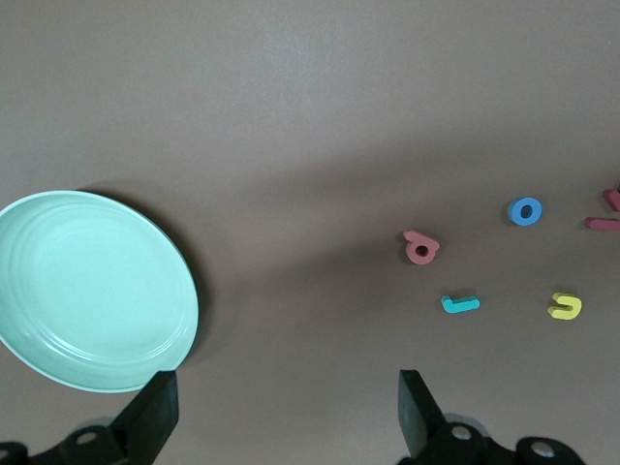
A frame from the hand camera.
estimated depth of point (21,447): 9.8 centimetres
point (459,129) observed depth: 30.0 centimetres
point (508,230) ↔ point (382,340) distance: 15.2 centimetres
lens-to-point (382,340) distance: 36.0 centimetres
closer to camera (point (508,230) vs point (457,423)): Point (457,423)
